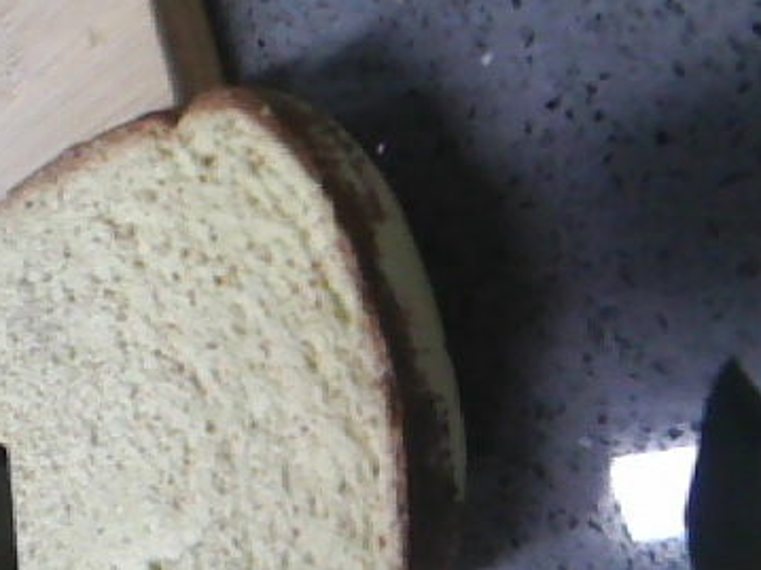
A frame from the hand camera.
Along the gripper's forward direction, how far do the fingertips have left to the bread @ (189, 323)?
7.6 centimetres
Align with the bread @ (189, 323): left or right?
Left
